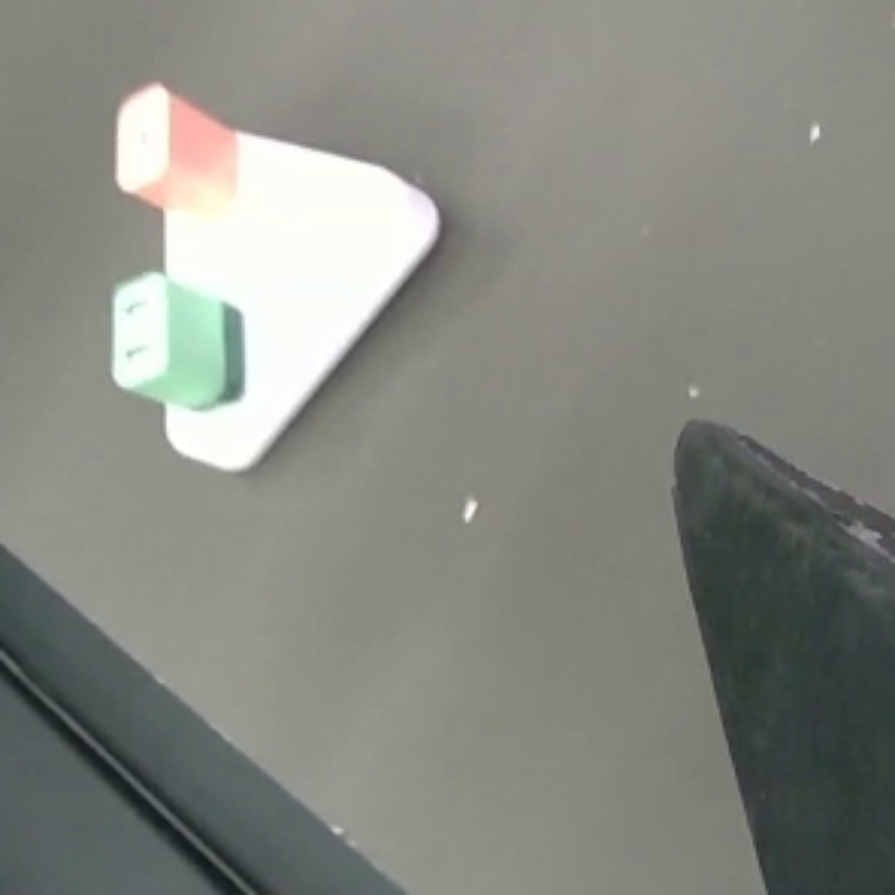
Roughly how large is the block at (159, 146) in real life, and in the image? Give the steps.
Real size ~ 5.0 cm
Edge pixels: (119, 126), (233, 183)
Size in pixels = sqrt((233 - 119)**2 + (183 - 126)**2) = 127 px
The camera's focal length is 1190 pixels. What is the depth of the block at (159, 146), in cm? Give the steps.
Depth = focal length * real size / size in pixels = 1190 * 5.0 / 127 = 46.9 cm
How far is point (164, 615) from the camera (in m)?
0.467
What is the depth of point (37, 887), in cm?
43.7
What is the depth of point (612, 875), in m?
0.365
